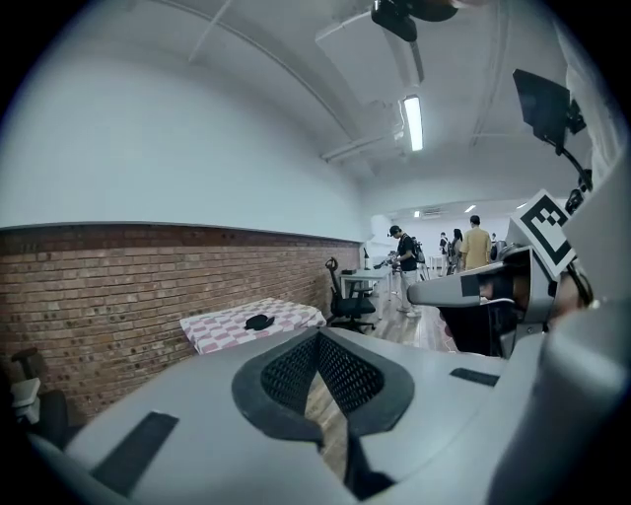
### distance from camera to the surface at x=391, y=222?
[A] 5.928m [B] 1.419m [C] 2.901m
A

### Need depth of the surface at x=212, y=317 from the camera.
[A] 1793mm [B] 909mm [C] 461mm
B

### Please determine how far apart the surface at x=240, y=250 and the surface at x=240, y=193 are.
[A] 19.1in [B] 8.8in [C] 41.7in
A

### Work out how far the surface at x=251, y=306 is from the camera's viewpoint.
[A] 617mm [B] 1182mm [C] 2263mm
B

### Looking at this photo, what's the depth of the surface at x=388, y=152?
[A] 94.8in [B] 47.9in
A

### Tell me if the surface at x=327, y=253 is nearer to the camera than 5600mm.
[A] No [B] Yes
B

